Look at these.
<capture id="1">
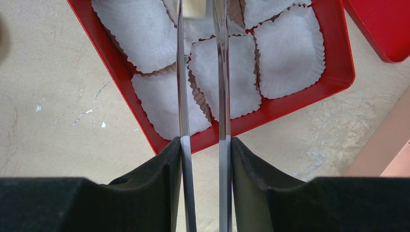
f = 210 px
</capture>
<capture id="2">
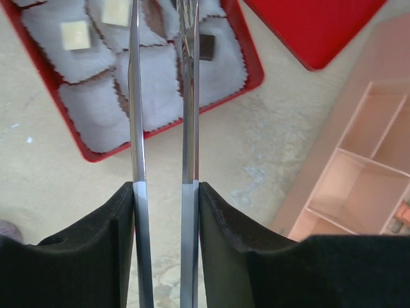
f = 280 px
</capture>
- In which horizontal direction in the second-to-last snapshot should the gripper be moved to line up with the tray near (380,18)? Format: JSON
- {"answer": "right"}
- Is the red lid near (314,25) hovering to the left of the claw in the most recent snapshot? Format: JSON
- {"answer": false}
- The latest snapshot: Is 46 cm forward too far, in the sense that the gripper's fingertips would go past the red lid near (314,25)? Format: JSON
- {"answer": true}
